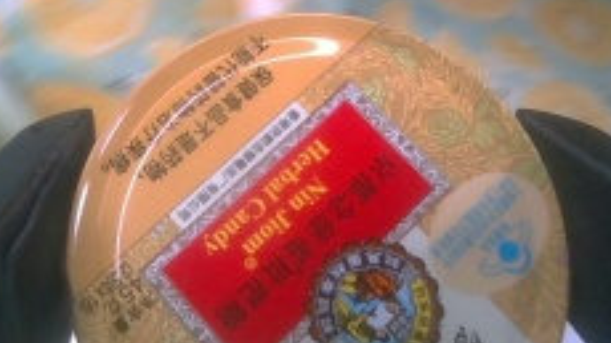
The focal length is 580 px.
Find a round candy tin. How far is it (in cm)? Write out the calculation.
Location: (320, 253)
Opposite edges: (75, 222), (561, 222)
Span in pixels = 561 - 75 = 486 px
True span ≈ 6.2 cm
Distance = focal length · true span / span in pixels = 580 · 6.2 / 486 = 7.4 cm
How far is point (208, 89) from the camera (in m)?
0.075
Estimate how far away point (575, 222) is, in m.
0.081
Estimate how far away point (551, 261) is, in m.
0.073
